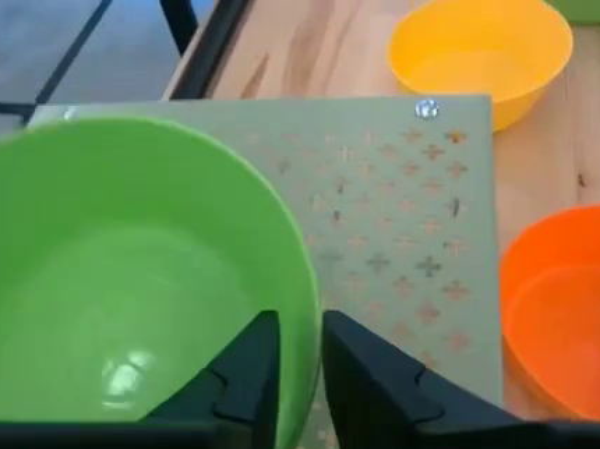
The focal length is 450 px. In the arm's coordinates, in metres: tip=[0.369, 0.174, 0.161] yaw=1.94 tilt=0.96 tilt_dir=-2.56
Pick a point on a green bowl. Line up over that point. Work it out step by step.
Green bowl: pixel (57, 279)
Where the gripper would land: (303, 334)
Offset right in the image ≈ -0.080 m
Offset up in the image ≈ 0.030 m
Image right, in the arm's axes = (cos(yaw), sin(yaw)) = (cos(1.94), sin(1.94)) = (-0.361, 0.933)
Image up, in the arm's axes = (-sin(yaw), cos(yaw)) = (-0.933, -0.361)
Move = offset right * image right + offset up * image up = -0.080 * (-0.361, 0.933) + 0.030 * (-0.933, -0.361) = (0.001, -0.085) m
New position = tip + move = (0.369, 0.174) + (0.001, -0.085) = (0.370, 0.089) m
Length of the move = sqrt(0.001^2 + (-0.085)^2) = 0.085 m
Lined up before moving (within 0.02 m)? 0.085 >= 0.02, so no
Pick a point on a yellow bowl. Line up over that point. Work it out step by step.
Yellow bowl: pixel (473, 46)
Where the gripper would land: (303, 334)
Offset right in the image ≈ 0.120 m
Offset up in the image ≈ 0.291 m
Image right, in the arm's axes = (cos(yaw), sin(yaw)) = (cos(1.94), sin(1.94)) = (-0.361, 0.933)
Image up, in the arm's axes = (-sin(yaw), cos(yaw)) = (-0.933, -0.361)
Move = offset right * image right + offset up * image up = 0.120 * (-0.361, 0.933) + 0.291 * (-0.933, -0.361) = (-0.315, 0.007) m
New position = tip + move = (0.369, 0.174) + (-0.315, 0.007) = (0.054, 0.181) m
Length of the move = sqrt((-0.315)^2 + 0.007^2) = 0.315 m
Lined up before moving (within 0.02 m)? 0.315 >= 0.02, so no
